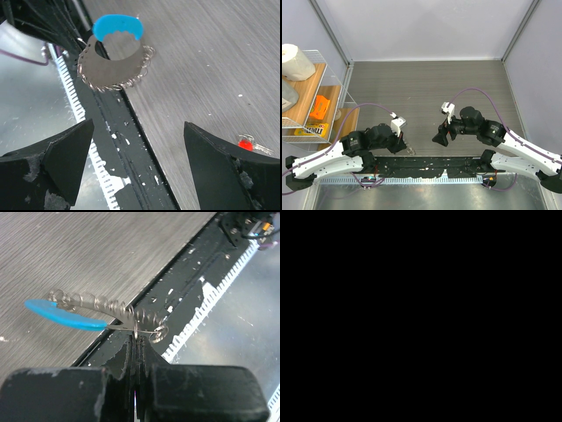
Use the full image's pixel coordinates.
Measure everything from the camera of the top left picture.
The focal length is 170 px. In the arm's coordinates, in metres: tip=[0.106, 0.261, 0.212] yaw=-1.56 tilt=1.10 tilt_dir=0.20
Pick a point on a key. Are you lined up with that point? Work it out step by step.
Key: pixel (245, 142)
Spot straight below the gripper: (173, 133)
Offset right in the picture ≈ 0.121 m
Offset up in the picture ≈ -0.016 m
Picture right, in the arm's axes = (cos(yaw), sin(yaw)) = (cos(-1.56), sin(-1.56)) = (0.011, -1.000)
Picture up, in the arm's axes = (-sin(yaw), cos(yaw)) = (1.000, 0.011)
Move = offset right × picture right + offset up × picture up = 0.121 × (0.011, -1.000) + (-0.016) × (1.000, 0.011) = (-0.015, -0.121) m
New position = tip + move = (0.106, 0.261) + (-0.015, -0.121) = (0.091, 0.140) m
Distance to move = √((-0.015)² + (-0.121)²) = 0.122 m
Lined up (within 0.02 m)? 0.122 ≥ 0.02, so no
